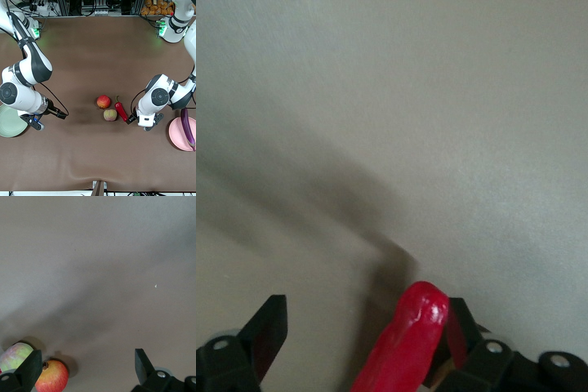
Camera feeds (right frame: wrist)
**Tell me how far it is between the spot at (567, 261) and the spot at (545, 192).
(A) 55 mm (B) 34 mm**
A

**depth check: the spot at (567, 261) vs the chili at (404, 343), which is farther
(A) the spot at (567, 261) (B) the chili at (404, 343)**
A

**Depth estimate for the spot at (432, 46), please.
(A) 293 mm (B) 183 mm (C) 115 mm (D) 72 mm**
B

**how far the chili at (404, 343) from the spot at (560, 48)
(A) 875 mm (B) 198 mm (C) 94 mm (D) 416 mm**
B

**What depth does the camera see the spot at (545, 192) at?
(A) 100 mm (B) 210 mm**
B

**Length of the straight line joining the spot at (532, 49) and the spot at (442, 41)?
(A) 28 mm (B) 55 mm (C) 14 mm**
B

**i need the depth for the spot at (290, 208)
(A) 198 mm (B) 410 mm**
A

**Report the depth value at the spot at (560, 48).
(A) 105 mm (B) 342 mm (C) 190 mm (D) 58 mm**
C

